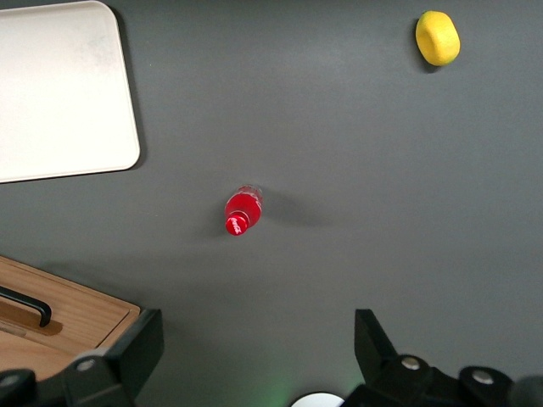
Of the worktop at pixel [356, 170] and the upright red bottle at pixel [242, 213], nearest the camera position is the upright red bottle.
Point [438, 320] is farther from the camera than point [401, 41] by 10 cm.
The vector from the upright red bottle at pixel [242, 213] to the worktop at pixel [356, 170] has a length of 26 cm.
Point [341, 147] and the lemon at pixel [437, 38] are 22 cm apart.
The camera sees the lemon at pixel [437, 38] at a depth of 50 cm.
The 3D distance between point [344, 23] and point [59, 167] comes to 55 cm.
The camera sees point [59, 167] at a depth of 58 cm.
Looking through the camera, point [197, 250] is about 61 cm away.
